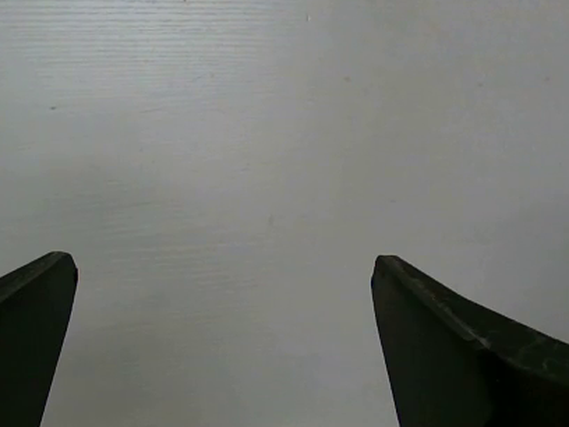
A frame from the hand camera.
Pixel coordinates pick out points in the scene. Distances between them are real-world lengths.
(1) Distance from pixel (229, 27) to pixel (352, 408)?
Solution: 31.3 centimetres
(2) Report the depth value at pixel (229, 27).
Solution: 38.4 centimetres
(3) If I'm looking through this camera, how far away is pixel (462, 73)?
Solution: 44.6 centimetres
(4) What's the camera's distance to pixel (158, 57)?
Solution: 37.1 centimetres
